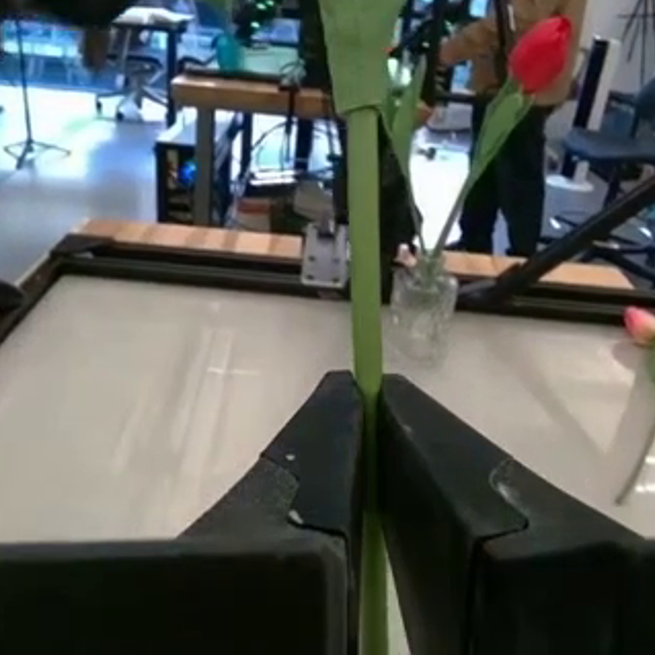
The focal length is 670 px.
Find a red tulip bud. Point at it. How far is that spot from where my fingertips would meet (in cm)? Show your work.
Where the fingertips would meet: pixel (368, 408), depth ≈ 11.0 cm
Red tulip bud: pixel (538, 56), depth ≈ 47.5 cm
Forward = object depth − fingertip depth = 47.5 − 11.0 = 36.5 cm
Right of the fingertips ≈ 15.7 cm
Down from the fingertips ≈ -18.8 cm
Distance = √(forward² + right² + down²) = √(36.5² + 15.7² + (-18.8)²) = 44.0 cm
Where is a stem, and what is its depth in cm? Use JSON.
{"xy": [362, 120], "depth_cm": 10.3}
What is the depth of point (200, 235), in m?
0.911
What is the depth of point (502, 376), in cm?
65.2
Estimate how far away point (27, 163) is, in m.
3.697
